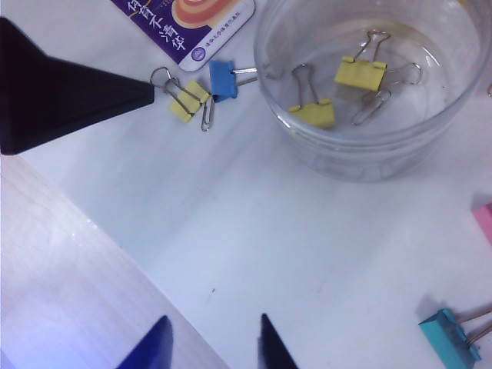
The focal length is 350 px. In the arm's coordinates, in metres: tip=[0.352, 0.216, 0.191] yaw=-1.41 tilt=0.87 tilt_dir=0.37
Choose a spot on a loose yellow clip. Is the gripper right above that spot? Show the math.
Loose yellow clip: pixel (188, 101)
Spot straight below the gripper: (280, 306)
Error right in the picture ~ -0.062 m
Error up in the picture ~ 0.131 m
Picture right, in the arm's axes = (cos(yaw), sin(yaw)) = (cos(-1.41), sin(-1.41)) = (0.160, -0.987)
Picture up, in the arm's axes = (-sin(yaw), cos(yaw)) = (0.987, 0.160)
Move = error right * picture right + error up * picture up = -0.062 * (0.160, -0.987) + 0.131 * (0.987, 0.160) = (0.119, 0.082) m
Target = tip + move = (0.352, 0.216) + (0.119, 0.082) = (0.471, 0.298) m
Distance to move = sqrt(0.119**2 + 0.082**2) = 0.145 m
Lined up (within 0.02 m)? 0.145 >= 0.02, so no
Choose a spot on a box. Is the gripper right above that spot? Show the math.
Box: pixel (377, 85)
Spot straight below the gripper: (280, 306)
Error right in the picture ~ 0.058 m
Error up in the picture ~ 0.119 m
Picture right, in the arm's axes = (cos(yaw), sin(yaw)) = (cos(-1.41), sin(-1.41)) = (0.160, -0.987)
Picture up, in the arm's axes = (-sin(yaw), cos(yaw)) = (0.987, 0.160)
Move = error right * picture right + error up * picture up = 0.058 * (0.160, -0.987) + 0.119 * (0.987, 0.160) = (0.127, -0.038) m
Target = tip + move = (0.352, 0.216) + (0.127, -0.038) = (0.479, 0.178) m
Distance to move = sqrt(0.127**2 + (-0.038)**2) = 0.133 m
Lined up (within 0.02 m)? 0.133 >= 0.02, so no
